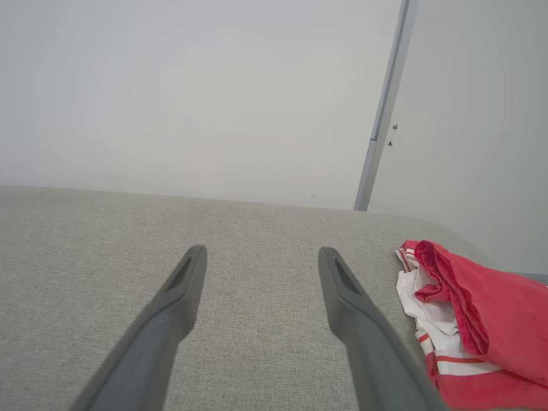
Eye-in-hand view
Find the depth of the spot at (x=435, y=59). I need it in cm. 63.8
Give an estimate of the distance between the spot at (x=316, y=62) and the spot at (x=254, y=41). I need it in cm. 12.8
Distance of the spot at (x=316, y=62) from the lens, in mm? 562
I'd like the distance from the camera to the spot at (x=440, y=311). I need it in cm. 28.0
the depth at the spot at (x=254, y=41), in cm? 53.9
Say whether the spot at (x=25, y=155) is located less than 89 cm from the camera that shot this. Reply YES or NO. YES
